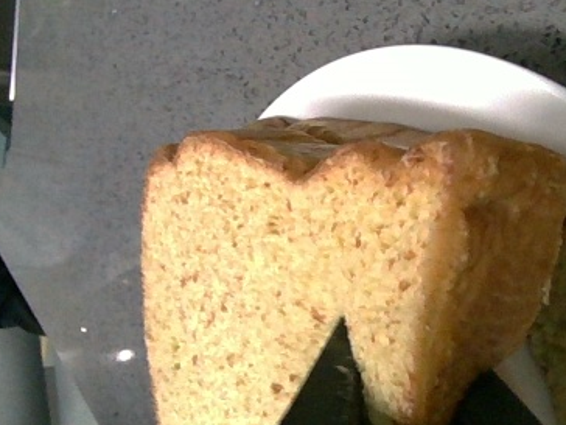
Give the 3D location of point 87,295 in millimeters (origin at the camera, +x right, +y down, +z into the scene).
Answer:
(-132, 56, 431)

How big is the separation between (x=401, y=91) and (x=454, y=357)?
0.246ft

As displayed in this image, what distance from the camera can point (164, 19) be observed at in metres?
0.318

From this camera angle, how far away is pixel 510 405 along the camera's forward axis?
0.075 metres

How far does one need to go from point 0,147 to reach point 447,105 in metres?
0.628

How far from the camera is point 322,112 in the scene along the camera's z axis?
0.159 meters

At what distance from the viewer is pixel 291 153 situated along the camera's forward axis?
0.115 meters

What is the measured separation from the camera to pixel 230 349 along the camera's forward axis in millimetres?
132

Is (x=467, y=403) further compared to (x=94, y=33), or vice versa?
(x=94, y=33)

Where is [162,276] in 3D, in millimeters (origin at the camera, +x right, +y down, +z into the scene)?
(-31, 17, 164)

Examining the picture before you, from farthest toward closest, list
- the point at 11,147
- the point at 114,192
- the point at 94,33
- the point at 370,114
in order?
the point at 11,147, the point at 94,33, the point at 114,192, the point at 370,114

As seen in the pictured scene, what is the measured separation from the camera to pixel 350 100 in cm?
15.0

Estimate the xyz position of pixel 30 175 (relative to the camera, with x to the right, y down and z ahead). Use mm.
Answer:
(-223, -33, 563)

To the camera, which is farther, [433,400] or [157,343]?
[157,343]

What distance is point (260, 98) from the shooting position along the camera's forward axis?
0.800 ft

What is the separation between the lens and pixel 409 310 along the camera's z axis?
0.244ft

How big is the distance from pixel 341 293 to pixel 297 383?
25 mm

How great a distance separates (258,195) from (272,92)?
12.7 centimetres

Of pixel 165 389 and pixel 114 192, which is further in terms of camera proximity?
pixel 114 192

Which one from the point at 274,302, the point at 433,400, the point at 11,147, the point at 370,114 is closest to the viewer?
the point at 433,400

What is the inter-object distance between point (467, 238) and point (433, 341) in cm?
1.3

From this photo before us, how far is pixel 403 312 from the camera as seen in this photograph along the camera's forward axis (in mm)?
76

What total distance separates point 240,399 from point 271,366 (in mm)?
18
